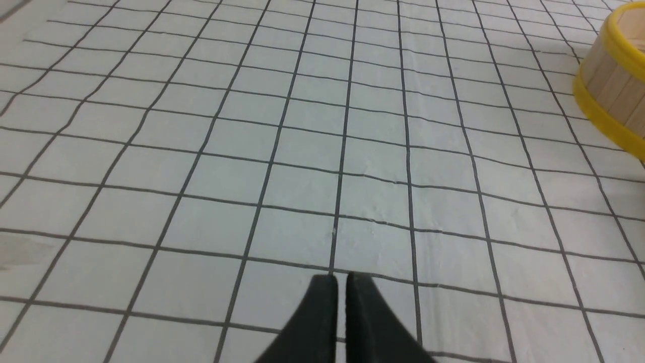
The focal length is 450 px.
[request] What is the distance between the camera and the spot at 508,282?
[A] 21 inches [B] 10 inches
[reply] [B] 10 inches
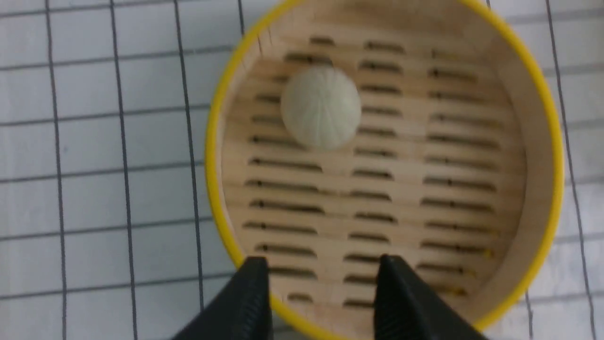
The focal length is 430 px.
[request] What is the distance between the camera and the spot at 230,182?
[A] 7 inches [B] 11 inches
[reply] [B] 11 inches
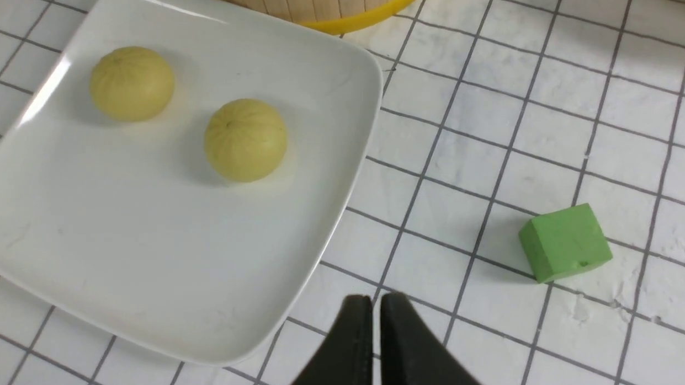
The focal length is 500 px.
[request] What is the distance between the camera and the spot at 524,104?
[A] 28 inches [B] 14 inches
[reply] [B] 14 inches
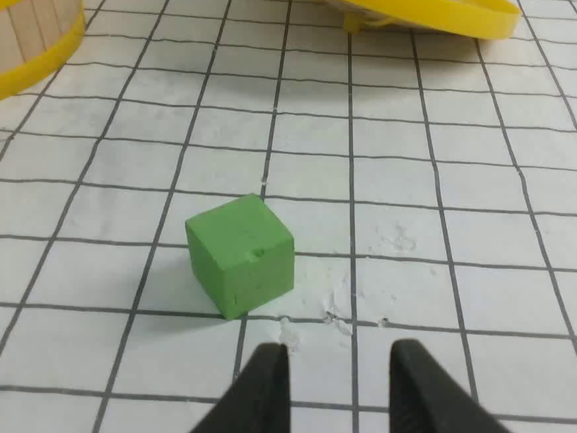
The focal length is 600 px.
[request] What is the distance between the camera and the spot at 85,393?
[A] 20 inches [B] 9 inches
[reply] [B] 9 inches
